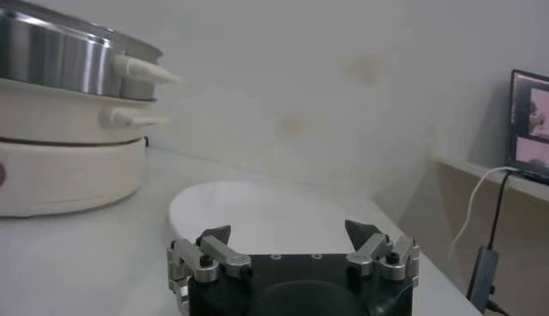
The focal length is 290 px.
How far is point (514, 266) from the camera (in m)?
0.736
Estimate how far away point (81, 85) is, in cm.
30.6
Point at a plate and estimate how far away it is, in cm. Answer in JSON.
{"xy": [258, 206], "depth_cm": 50.2}
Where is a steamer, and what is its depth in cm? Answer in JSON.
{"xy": [69, 129], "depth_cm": 31.3}
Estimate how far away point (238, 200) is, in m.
0.502
